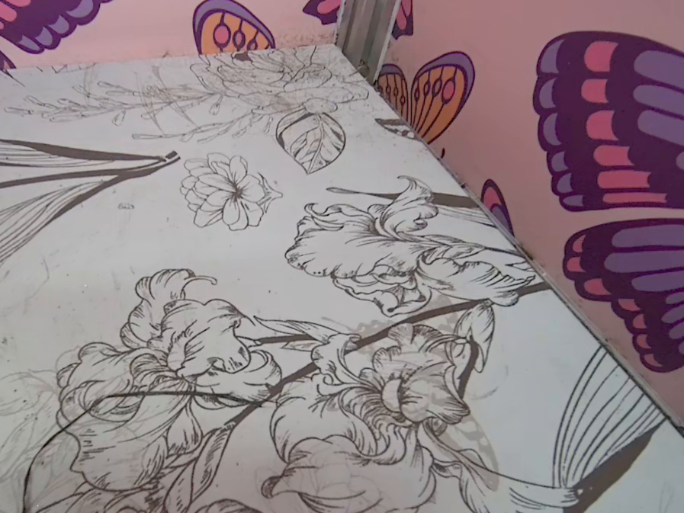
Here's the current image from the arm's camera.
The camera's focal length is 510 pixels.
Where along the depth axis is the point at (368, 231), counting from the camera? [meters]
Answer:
0.295 meters
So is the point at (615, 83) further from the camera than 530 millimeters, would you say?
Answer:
no
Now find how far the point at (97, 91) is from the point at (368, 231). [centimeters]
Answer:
20.8 centimeters
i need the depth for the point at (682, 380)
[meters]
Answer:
0.312 meters
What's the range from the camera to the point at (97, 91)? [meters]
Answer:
0.337 meters
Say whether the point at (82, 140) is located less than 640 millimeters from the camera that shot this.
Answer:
yes
